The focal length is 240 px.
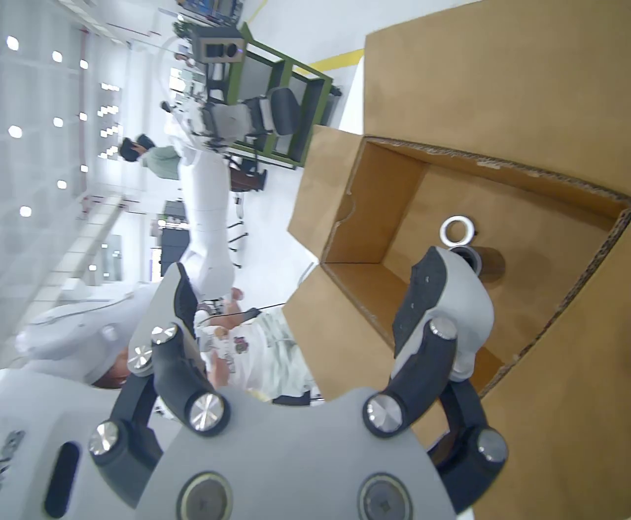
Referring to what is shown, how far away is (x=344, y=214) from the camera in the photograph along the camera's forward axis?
41.2 cm

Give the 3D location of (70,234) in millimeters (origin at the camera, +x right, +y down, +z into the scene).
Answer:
(-5096, -329, 4798)

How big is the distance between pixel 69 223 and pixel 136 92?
3156 mm

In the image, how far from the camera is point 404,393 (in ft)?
0.199

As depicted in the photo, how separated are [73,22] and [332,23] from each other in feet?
20.051

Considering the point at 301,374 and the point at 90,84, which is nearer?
the point at 301,374

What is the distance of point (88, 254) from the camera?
482.9 cm

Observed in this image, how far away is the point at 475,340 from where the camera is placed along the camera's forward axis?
7.4cm

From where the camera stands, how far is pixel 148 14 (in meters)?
4.141

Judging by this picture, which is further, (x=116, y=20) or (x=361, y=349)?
(x=116, y=20)

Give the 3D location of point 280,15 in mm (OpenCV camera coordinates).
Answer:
(-329, -2952, 2762)

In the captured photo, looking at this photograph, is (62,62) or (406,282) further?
(62,62)

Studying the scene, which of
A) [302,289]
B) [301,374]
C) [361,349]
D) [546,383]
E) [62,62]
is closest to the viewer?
[546,383]

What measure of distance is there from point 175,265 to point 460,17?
0.283 meters

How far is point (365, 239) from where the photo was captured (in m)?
0.459

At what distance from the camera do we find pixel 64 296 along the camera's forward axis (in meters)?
4.073

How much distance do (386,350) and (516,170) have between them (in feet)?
0.776

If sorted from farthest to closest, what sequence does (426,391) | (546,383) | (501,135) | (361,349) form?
(361,349) → (501,135) → (546,383) → (426,391)

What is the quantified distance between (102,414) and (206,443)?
13.54 inches

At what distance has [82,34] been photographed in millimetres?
4338

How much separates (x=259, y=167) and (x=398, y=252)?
279.1 centimetres

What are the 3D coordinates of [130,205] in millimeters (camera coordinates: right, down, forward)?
(-3999, -1008, 5213)

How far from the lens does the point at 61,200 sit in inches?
182.72
